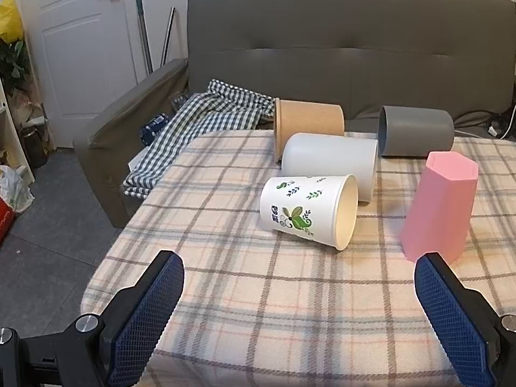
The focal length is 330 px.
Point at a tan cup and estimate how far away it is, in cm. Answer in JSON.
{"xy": [309, 122], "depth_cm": 41.3}
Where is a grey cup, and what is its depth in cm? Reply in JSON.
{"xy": [416, 131], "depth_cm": 42.5}
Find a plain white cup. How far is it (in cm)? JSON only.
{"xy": [330, 164], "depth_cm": 34.8}
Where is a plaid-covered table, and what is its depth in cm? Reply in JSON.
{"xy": [289, 315], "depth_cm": 25.1}
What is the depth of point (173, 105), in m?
1.08
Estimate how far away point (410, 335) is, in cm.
22.6
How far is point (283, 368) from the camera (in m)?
0.21
